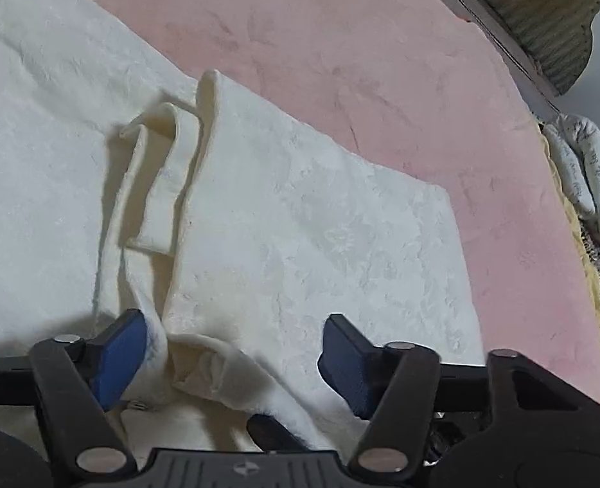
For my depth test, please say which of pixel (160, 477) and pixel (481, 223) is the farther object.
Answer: The farther one is pixel (481, 223).
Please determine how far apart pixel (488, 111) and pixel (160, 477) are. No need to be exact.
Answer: roughly 30 in
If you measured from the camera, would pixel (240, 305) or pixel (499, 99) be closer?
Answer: Pixel (240, 305).
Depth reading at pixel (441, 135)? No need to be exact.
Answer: 20 in or so.
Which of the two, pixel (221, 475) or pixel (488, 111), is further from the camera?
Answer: Pixel (488, 111) is the farther one.
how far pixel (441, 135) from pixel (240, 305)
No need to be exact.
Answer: Somewhere around 15 in.
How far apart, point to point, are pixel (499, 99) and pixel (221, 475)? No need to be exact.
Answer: Around 33 in.
